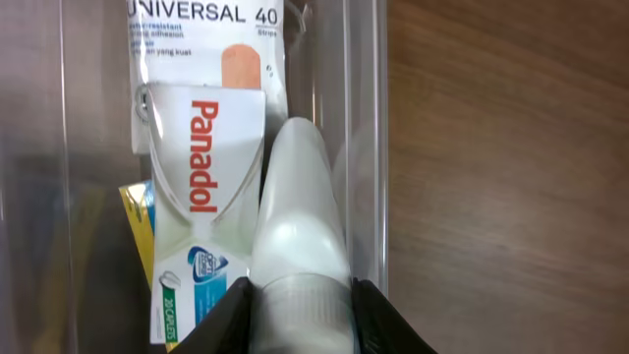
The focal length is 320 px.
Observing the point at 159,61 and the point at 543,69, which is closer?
the point at 159,61

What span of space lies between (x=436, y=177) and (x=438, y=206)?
2.2 centimetres

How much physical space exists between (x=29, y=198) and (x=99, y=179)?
0.135 feet

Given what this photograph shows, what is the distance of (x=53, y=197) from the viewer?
194mm

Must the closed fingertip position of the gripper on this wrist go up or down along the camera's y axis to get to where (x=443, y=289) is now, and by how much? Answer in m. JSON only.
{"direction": "down", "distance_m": 0.049}

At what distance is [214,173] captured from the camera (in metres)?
0.148

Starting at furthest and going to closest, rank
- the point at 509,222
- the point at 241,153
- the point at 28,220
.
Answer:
the point at 509,222
the point at 28,220
the point at 241,153

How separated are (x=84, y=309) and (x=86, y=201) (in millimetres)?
68

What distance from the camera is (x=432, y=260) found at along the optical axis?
23.2 cm

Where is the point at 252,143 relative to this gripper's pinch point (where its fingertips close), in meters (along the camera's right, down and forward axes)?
(-0.028, -0.050, 0.056)

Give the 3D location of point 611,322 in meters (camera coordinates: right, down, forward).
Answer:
(0.243, 0.118, 0.257)

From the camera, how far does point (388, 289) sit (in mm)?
228

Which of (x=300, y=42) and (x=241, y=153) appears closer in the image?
(x=241, y=153)

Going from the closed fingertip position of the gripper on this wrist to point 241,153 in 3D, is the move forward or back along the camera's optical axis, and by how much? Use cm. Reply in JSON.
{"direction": "forward", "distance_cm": 5.5}

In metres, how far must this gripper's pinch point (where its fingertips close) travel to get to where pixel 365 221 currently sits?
0.132

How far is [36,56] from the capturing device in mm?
190

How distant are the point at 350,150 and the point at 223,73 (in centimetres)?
9.9

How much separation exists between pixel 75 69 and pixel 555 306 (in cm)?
38.1

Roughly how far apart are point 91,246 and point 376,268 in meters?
0.187

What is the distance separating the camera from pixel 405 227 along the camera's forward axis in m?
0.228

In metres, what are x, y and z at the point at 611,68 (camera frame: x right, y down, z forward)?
(0.236, -0.085, 0.249)

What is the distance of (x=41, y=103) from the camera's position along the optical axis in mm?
191

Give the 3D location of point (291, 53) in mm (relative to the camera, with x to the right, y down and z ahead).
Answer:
(-14, -83, 215)

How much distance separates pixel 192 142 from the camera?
14.7 cm

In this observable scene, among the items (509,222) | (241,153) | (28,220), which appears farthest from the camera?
(509,222)

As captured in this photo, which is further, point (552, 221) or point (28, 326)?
point (552, 221)

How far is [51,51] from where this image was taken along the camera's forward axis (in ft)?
0.627
